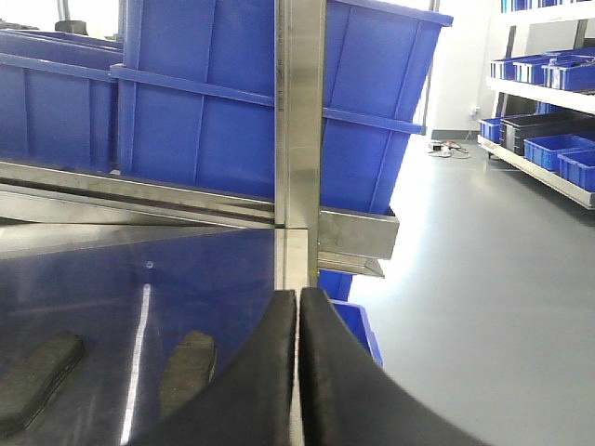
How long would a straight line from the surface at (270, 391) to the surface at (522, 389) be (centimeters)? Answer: 177.4 centimeters
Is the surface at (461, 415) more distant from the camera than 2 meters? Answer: nope
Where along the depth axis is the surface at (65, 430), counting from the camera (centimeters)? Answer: 31.4 centimeters
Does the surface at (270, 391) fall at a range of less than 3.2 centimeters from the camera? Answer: nope
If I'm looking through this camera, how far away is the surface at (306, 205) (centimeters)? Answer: 65.5 centimeters
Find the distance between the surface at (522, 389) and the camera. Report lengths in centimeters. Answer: 157.1 centimeters
